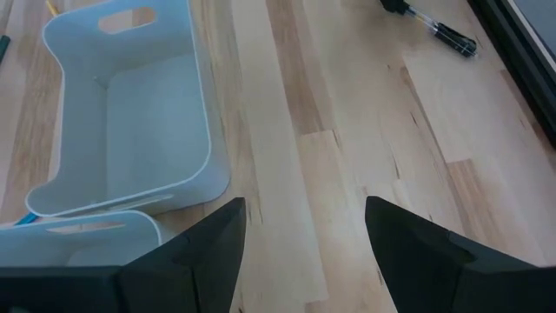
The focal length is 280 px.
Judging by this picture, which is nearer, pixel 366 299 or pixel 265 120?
pixel 366 299

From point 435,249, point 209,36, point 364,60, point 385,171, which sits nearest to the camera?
point 435,249

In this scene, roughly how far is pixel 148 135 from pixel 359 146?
0.720 ft

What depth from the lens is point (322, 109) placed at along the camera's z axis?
0.955 ft

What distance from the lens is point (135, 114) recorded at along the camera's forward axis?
30.9 centimetres

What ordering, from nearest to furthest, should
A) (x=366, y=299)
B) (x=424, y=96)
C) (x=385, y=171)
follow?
(x=366, y=299) → (x=385, y=171) → (x=424, y=96)

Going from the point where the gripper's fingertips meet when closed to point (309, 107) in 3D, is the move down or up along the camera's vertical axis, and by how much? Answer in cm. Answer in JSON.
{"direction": "up", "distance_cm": 7.2}

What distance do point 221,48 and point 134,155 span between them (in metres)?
0.158

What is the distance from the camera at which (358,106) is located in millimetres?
289

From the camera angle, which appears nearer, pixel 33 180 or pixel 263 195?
pixel 263 195

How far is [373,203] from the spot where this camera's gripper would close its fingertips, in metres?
0.025

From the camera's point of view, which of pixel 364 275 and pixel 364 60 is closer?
pixel 364 275

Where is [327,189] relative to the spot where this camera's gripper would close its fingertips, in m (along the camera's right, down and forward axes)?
(0.035, 0.011, 0.153)

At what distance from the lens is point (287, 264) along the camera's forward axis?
0.796ft

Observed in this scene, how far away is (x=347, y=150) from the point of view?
0.273 meters

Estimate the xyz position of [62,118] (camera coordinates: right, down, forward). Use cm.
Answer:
(-19.3, -3.6, 24.8)

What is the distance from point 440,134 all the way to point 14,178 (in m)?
0.443

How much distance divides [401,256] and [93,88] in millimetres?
339

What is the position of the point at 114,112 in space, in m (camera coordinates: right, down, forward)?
(-0.184, -0.051, 0.312)

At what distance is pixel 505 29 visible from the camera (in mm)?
283

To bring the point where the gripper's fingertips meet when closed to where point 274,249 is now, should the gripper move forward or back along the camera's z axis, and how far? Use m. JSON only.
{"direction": "forward", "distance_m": 0.139}

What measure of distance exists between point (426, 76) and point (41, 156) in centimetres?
42.4

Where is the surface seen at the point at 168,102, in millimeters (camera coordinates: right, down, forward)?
(-123, -63, 311)

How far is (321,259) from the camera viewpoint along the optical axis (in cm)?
24.2

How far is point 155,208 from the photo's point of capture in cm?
24.0

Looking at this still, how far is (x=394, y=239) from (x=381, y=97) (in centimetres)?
23.4

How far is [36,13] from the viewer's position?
388 millimetres
